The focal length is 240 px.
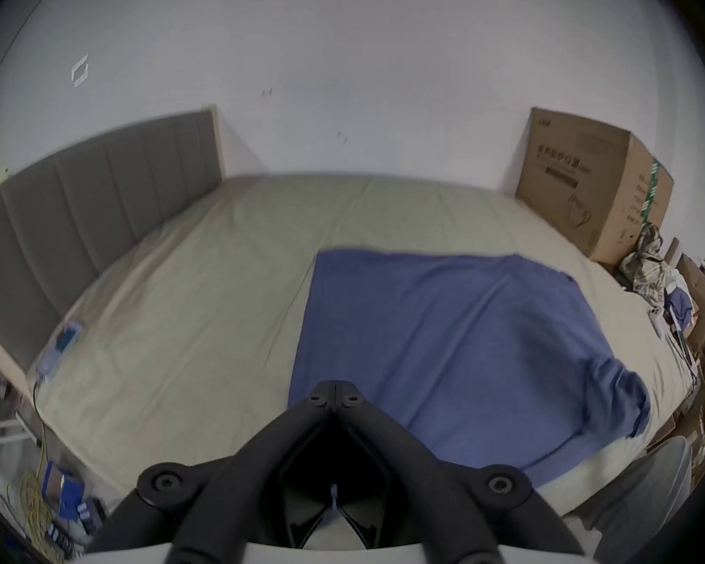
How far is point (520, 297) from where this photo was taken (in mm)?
420

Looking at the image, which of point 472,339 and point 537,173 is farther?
point 537,173

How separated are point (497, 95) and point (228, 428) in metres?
1.40

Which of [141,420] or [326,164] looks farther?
[326,164]

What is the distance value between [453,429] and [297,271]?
36.1 centimetres

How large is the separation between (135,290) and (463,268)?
69.1 cm

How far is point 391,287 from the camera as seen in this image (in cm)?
42.4

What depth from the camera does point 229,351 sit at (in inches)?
11.75

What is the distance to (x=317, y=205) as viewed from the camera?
0.70 meters

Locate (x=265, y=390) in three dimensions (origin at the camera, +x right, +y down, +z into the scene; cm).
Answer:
(-10.3, 13.1, 26.1)

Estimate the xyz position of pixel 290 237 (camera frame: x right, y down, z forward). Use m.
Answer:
(-0.144, -0.104, 0.545)

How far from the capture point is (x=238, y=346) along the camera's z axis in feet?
1.01

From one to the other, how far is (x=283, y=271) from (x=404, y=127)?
883mm

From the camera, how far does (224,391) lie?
0.25 meters

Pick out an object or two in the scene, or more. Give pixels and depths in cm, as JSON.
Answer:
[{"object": "shirt", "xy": [448, 340], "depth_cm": 33.7}]

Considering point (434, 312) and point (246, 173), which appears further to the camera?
point (246, 173)

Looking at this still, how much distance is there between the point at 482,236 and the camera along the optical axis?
61.1 centimetres

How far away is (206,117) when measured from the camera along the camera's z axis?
75.5 centimetres
